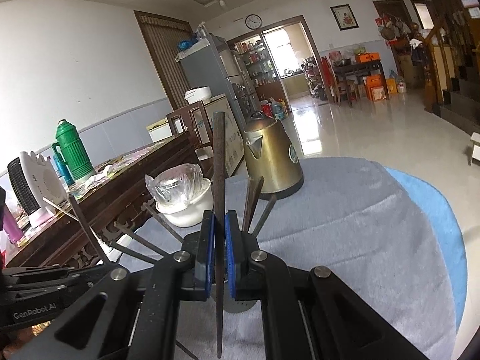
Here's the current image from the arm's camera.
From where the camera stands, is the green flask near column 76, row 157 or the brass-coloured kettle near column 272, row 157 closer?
the brass-coloured kettle

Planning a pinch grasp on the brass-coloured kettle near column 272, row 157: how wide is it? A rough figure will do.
14 cm

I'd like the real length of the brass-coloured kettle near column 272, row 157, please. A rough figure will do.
24 cm

